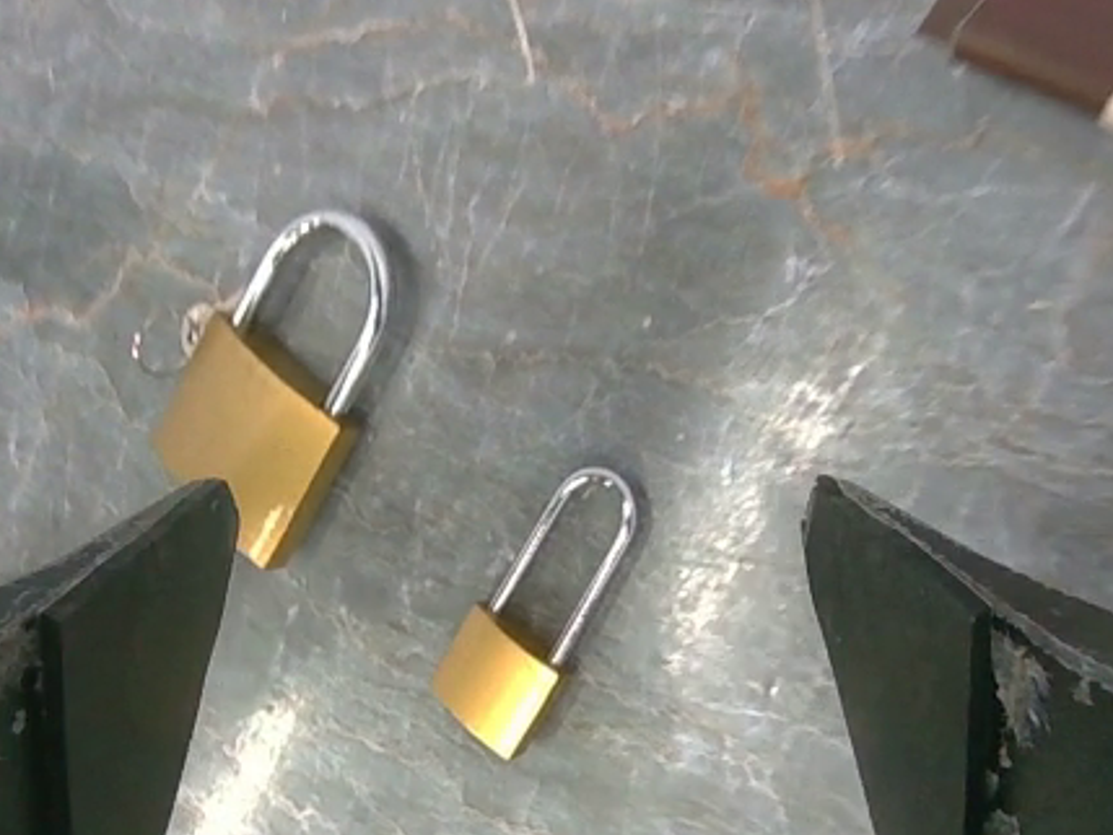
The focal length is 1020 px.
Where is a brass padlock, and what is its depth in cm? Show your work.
Position in the image: (494, 683)
Opposite edges: (467, 727), (618, 479)
Size in the image = sqrt((618 - 467)^2 + (727 - 479)^2) = 290 px
Real size: about 7.2 cm
Distance = focal length * real size / size in the image = 1020 * 7.2 / 290 = 25.3 cm
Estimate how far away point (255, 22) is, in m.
0.336
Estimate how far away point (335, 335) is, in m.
0.304
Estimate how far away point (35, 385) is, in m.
0.387
